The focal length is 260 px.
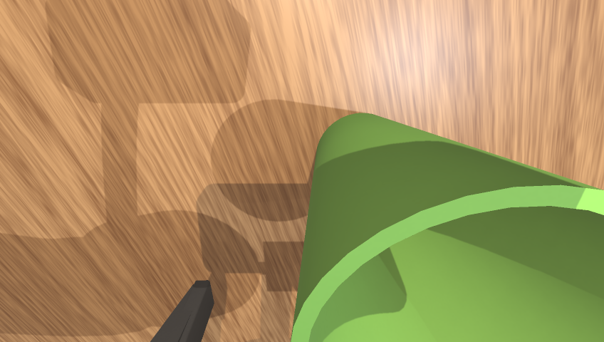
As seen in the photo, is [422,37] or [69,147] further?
[69,147]

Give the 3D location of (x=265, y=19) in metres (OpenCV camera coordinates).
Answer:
(-0.016, -0.067, 0.113)

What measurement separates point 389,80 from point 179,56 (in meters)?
0.100

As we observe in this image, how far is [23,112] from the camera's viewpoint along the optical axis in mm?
129

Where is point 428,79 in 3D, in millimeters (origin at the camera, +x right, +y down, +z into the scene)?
(61, -44, 123)

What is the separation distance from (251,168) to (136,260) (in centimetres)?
10.3

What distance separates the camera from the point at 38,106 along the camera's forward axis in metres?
0.128

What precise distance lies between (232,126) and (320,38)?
2.36 inches

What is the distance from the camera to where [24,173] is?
14.2 centimetres

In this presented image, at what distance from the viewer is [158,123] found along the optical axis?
0.131m

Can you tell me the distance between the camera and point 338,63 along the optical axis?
12.0cm

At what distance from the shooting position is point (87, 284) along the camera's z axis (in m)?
0.175

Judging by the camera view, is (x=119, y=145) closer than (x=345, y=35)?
No

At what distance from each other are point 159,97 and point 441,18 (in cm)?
13.6

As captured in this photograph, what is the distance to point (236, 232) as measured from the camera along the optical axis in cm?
15.8

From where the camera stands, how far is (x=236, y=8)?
0.366 feet
